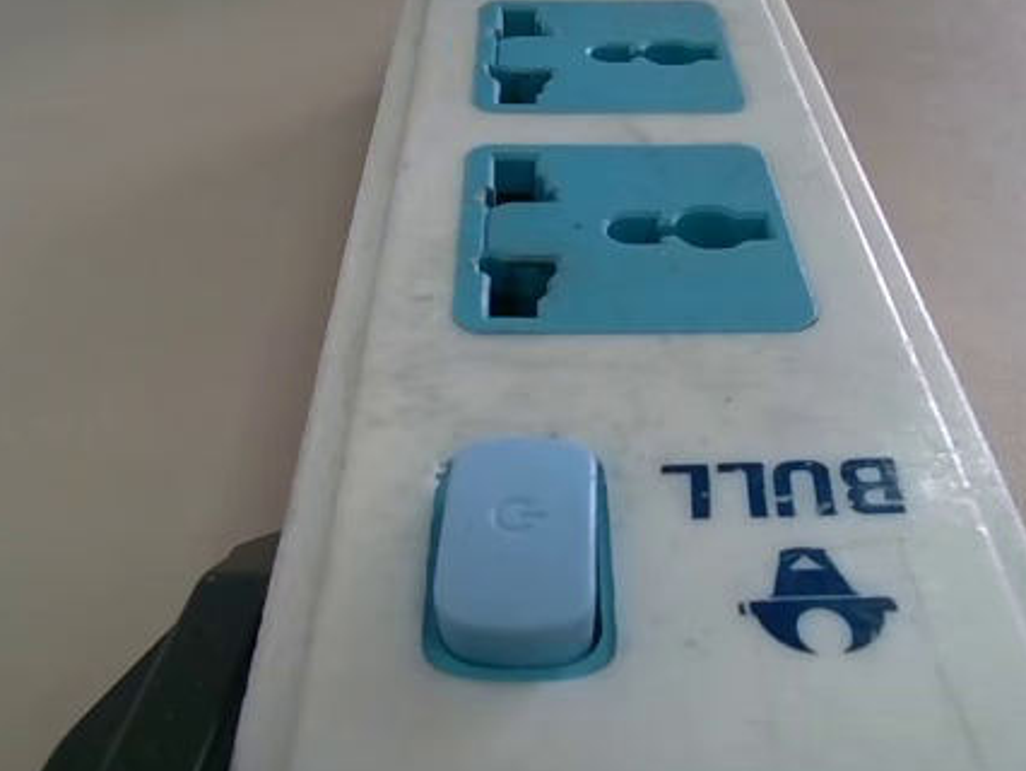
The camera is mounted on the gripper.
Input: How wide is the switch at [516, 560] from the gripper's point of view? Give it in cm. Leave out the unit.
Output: 1.1
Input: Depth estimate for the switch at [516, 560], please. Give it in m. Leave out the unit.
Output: 0.065
